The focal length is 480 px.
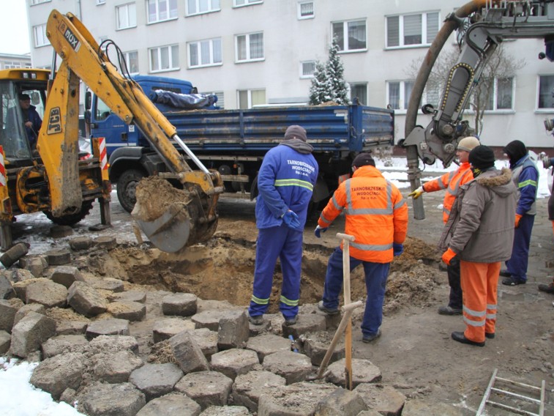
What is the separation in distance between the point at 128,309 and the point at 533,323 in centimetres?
403

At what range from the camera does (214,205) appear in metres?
5.70

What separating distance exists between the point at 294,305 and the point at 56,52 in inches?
198

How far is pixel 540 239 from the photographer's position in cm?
765

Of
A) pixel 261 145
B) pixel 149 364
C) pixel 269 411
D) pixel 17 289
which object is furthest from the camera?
pixel 261 145

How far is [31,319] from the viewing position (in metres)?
4.18

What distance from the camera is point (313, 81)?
1847 centimetres

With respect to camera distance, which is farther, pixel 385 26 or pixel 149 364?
pixel 385 26

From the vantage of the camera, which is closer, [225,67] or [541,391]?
[541,391]

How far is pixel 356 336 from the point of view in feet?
14.9

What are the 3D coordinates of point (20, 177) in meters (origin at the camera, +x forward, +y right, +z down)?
(7.26, -3.83, -0.45)

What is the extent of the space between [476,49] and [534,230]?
3361mm

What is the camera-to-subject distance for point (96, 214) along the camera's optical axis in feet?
33.7

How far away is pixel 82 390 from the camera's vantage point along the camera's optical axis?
3.53 meters

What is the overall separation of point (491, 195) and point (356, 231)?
3.87 feet

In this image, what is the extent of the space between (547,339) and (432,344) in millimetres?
1054

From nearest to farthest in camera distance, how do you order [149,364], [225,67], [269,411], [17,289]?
1. [269,411]
2. [149,364]
3. [17,289]
4. [225,67]

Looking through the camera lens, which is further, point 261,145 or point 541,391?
point 261,145

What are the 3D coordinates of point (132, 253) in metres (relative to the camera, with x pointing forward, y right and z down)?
(7.30, -2.18, 0.68)

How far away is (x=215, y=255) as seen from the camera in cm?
728

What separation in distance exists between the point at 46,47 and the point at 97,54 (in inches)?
1059

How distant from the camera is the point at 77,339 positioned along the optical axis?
4.16 meters

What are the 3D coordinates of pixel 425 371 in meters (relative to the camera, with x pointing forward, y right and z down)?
(3.81, 1.18, 1.30)
